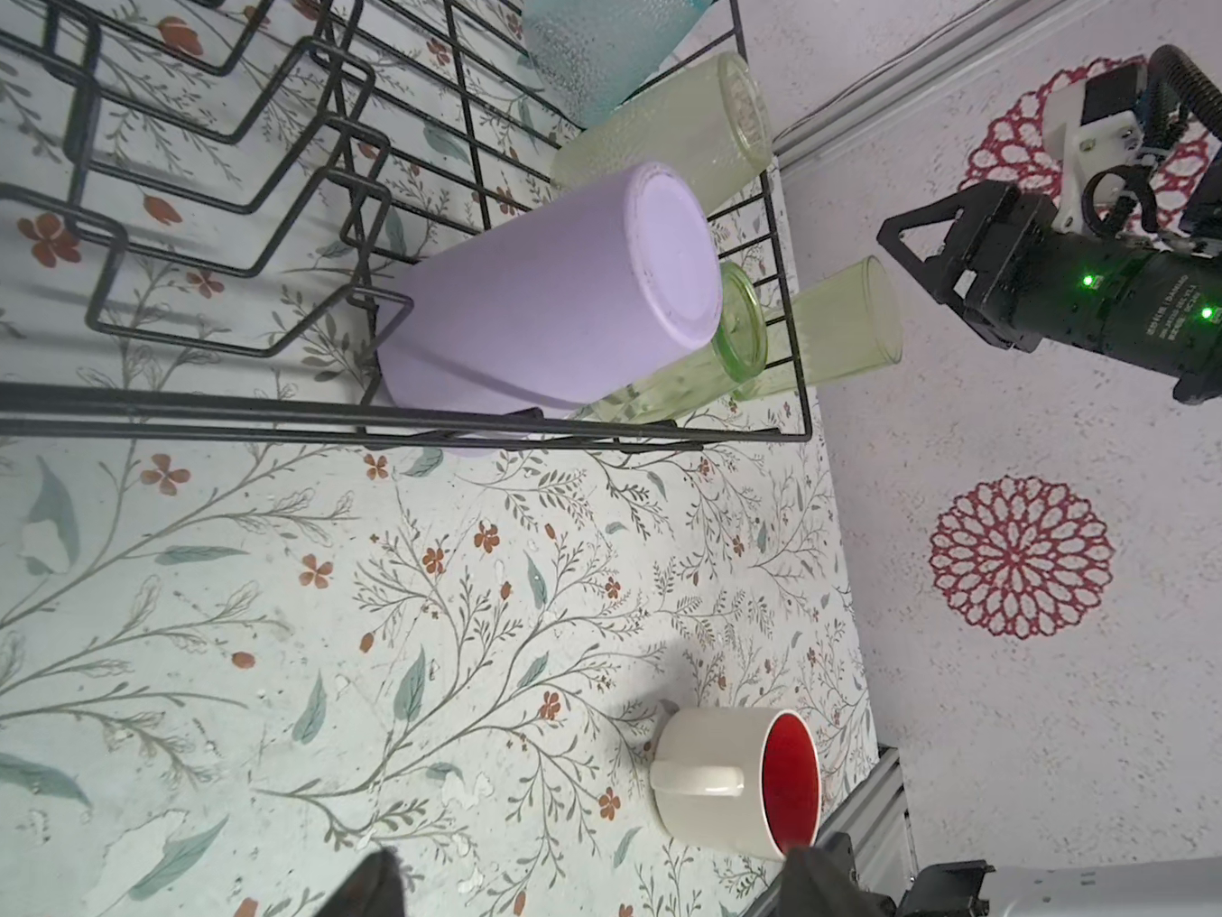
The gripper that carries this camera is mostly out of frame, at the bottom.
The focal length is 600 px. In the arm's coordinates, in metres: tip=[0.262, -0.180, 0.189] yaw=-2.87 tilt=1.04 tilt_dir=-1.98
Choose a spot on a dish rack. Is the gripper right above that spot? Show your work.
Dish rack: at (66, 39)
Where the gripper would land: (209, 791)
Offset right in the image ≈ -0.084 m
Offset up in the image ≈ 0.244 m
Image right, in the arm's axes = (cos(yaw), sin(yaw)) = (cos(-2.87), sin(-2.87)) = (-0.963, -0.268)
Image up, in the arm's axes = (-sin(yaw), cos(yaw)) = (0.268, -0.963)
Move = offset right * image right + offset up * image up = -0.084 * (-0.963, -0.268) + 0.244 * (0.268, -0.963) = (0.146, -0.212) m
New position = tip + move = (0.262, -0.180) + (0.146, -0.212) = (0.408, -0.392) m
Length of the move = sqrt(0.146^2 + (-0.212)^2) = 0.257 m
Lined up (within 0.02 m)? 0.257 >= 0.02, so no
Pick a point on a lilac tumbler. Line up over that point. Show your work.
Lilac tumbler: at (553, 310)
Where the gripper would land: (209, 791)
Offset right in the image ≈ 0.048 m
Offset up in the image ≈ 0.152 m
Image right, in the arm's axes = (cos(yaw), sin(yaw)) = (cos(-2.87), sin(-2.87)) = (-0.963, -0.268)
Image up, in the arm's axes = (-sin(yaw), cos(yaw)) = (0.268, -0.963)
Move = offset right * image right + offset up * image up = 0.048 * (-0.963, -0.268) + 0.152 * (0.268, -0.963) = (-0.005, -0.159) m
New position = tip + move = (0.262, -0.180) + (-0.005, -0.159) = (0.257, -0.339) m
Length of the move = sqrt((-0.005)^2 + (-0.159)^2) = 0.159 m
Already lined up (within 0.02 m)? 0.159 >= 0.02, so no
